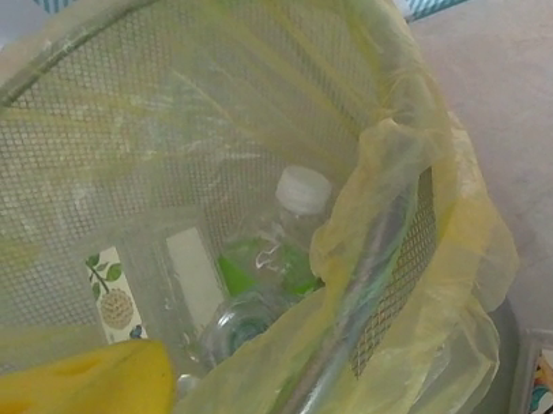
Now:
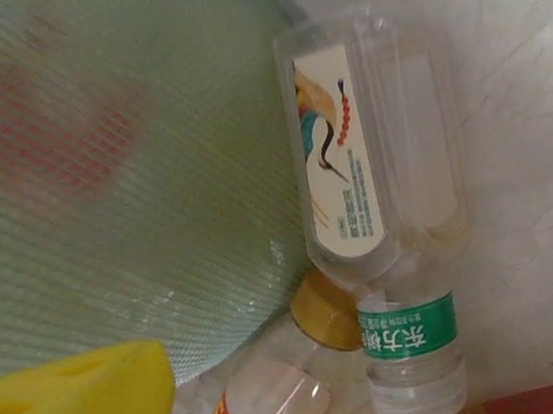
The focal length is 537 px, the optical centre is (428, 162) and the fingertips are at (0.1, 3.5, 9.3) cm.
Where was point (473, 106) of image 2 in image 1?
out of view
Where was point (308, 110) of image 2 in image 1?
[542, 384]
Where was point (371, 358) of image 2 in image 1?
out of view
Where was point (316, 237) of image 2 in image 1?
out of view
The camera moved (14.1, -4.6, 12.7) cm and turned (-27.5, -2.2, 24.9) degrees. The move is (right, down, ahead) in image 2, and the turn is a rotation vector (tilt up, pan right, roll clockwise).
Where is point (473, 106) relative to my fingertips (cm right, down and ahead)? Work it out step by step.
In image 1: out of view, so can't triangulate
Depth by eye: about 23.3 cm
Right of the camera = (x - centre x) * depth / focal length = (473 - 428) * 23.3 / 537 = 2.0 cm
Down from the camera = (y - centre y) * depth / focal length = (106 - 162) * 23.3 / 537 = -2.4 cm
From the fingertips = (right, down, depth) - fingertips = (2.0, -2.4, 23.3) - (0.1, 3.5, 9.3) = (1.9, -5.9, 14.0) cm
If I closed now, would that point be between the fingertips? no
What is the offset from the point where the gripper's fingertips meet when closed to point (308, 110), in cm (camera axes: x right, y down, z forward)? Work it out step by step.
In image 1: (542, 384)
Lens distortion: small
Corrected for the turn = (542, 384) rotated by (27.5, 2.2, -24.9) degrees = (582, 54)
Disparity in x = 582 - 308 = 274 px
Pixels from centre = 582 - 428 = 154 px
Depth = (focal length * move right - pixels from centre * move ahead) / disparity = (537 * 14.1 - 154 * 12.7) / 274 = (7571.7 - 1955.8) / 274 = 5615.9 / 274 = 20.5 cm
Right of the camera = (x - centre x) * depth / focal length = (308 - 428) * 20.5 / 537 = -4.6 cm
Down from the camera = (y - centre y) * depth / focal length = (110 - 162) * 20.5 / 537 = -2.0 cm
From the fingertips = (right, down, depth) - fingertips = (-4.6, -2.0, 20.5) - (0.1, 3.5, 9.3) = (-4.7, -5.5, 11.2) cm
If I closed now, would that point be between the fingertips? no
